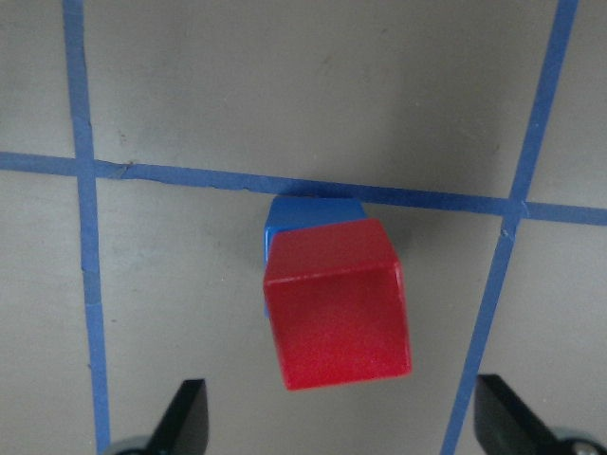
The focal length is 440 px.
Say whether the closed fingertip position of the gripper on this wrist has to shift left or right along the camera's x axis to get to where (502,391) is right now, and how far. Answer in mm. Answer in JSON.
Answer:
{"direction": "right", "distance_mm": 46}

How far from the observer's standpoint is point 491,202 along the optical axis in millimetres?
243

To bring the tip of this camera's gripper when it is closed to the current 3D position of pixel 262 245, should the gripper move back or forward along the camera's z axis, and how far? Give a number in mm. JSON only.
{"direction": "forward", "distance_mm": 92}

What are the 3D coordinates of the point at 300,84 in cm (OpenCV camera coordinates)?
(-0.2, -7.3, 22.2)

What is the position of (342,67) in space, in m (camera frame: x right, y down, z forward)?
(0.019, -0.080, 0.219)

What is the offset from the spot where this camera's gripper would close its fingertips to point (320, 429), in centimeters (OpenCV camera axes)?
(-0.2, 8.0, 14.0)

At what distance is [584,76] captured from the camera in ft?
0.72

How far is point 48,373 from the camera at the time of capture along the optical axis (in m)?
0.28

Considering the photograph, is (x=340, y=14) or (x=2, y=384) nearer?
(x=340, y=14)

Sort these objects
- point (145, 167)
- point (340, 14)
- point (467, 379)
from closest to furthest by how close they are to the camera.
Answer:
point (340, 14)
point (145, 167)
point (467, 379)

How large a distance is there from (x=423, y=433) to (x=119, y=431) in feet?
0.69

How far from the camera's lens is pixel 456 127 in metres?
0.23

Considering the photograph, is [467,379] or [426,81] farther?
[467,379]

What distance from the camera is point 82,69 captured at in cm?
21.9

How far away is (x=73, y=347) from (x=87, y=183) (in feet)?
0.36

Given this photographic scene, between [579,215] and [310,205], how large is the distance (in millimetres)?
153

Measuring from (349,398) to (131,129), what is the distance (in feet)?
0.70

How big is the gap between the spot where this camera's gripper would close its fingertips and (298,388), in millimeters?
15

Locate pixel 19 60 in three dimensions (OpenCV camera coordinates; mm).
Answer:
(-142, -84, 218)

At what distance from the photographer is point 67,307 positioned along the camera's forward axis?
26.7 cm

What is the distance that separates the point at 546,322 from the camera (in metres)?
0.27

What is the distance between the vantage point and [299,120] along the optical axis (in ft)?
0.75

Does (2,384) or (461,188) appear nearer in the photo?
(461,188)

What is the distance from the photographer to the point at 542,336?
0.27 meters

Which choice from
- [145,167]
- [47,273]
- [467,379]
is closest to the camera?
[145,167]

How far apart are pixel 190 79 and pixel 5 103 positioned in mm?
97

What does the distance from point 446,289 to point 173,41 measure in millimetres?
202
